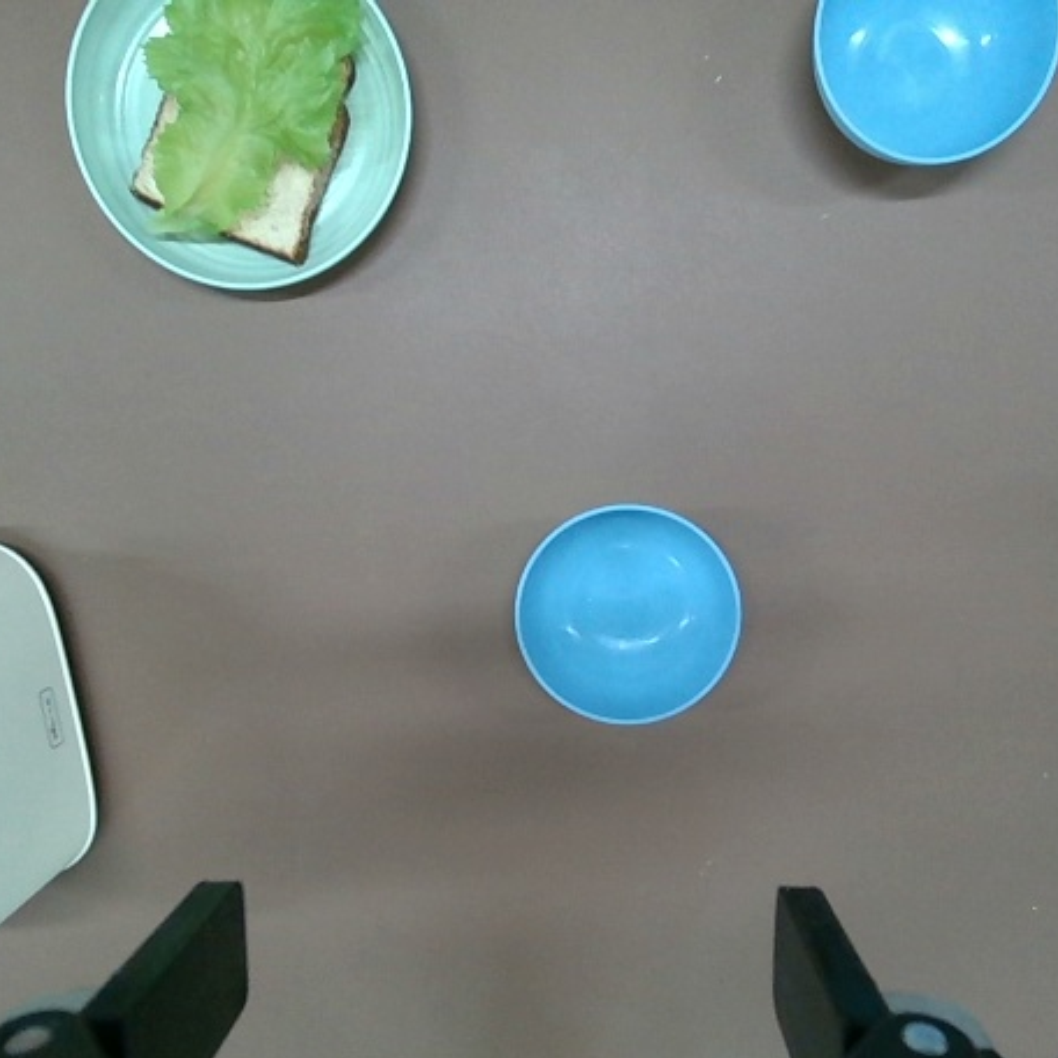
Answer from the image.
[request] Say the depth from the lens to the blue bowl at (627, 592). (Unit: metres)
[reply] It's about 0.570m away.
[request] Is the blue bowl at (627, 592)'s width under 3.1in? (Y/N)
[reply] N
